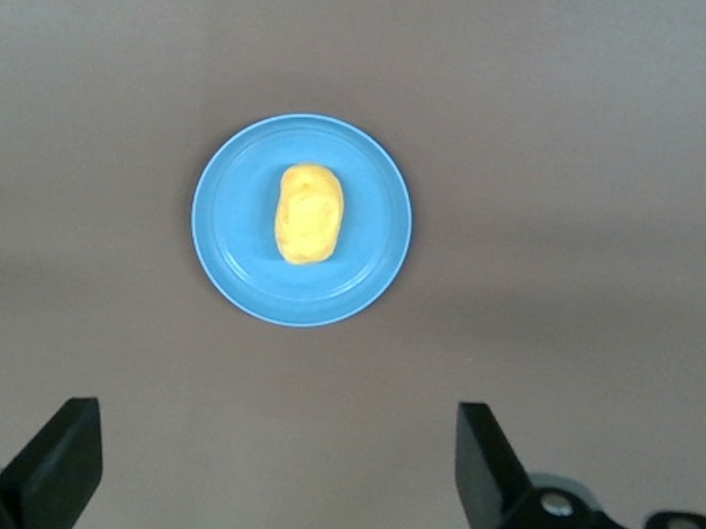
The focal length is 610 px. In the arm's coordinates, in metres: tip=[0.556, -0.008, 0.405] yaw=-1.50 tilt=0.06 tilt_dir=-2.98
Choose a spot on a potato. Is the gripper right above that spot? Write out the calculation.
Potato: at (312, 204)
Where the gripper would land: (305, 191)
Gap right in the picture ≈ 0.006 m
Gap up in the picture ≈ -0.010 m
Picture right, in the arm's axes = (cos(yaw), sin(yaw)) = (cos(-1.50), sin(-1.50)) = (0.071, -0.997)
Picture up, in the arm's axes = (-sin(yaw), cos(yaw)) = (0.997, 0.071)
Move = gap right × picture right + gap up × picture up = 0.006 × (0.071, -0.997) + (-0.010) × (0.997, 0.071) = (-0.010, -0.007) m
New position = tip + move = (0.556, -0.008) + (-0.010, -0.007) = (0.546, -0.015) m
Length of the move = √((-0.010)² + (-0.007)²) = 0.012 m
Lined up (within 0.02 m)? 0.012 < 0.02, so yes
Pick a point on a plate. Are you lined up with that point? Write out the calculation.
Plate: at (235, 201)
Where the gripper would land: (305, 191)
Gap right in the picture ≈ -0.065 m
Gap up in the picture ≈ -0.014 m
Picture right, in the arm's axes = (cos(yaw), sin(yaw)) = (cos(-1.50), sin(-1.50)) = (0.071, -0.997)
Picture up, in the arm's axes = (-sin(yaw), cos(yaw)) = (0.997, 0.071)
Move = gap right × picture right + gap up × picture up = -0.065 × (0.071, -0.997) + (-0.014) × (0.997, 0.071) = (-0.019, 0.064) m
New position = tip + move = (0.556, -0.008) + (-0.019, 0.064) = (0.537, 0.056) m
Length of the move = √((-0.019)² + 0.064²) = 0.067 m
Lined up (within 0.02 m)? 0.067 ≥ 0.02, so no
